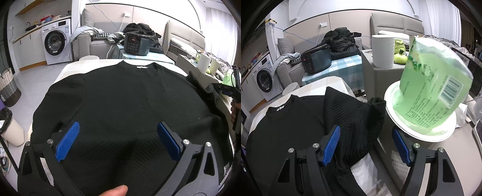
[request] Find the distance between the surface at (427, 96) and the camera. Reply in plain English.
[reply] The surface at (427, 96) lies at roughly 11.3 centimetres from the camera.
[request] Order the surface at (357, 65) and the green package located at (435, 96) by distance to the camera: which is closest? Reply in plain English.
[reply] Comparing the surface at (357, 65) with the green package located at (435, 96), the nearer to the camera is the green package located at (435, 96).
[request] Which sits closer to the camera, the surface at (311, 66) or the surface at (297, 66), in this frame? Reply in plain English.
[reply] Of the two, the surface at (311, 66) and the surface at (297, 66), the one nearest the camera is the surface at (311, 66).
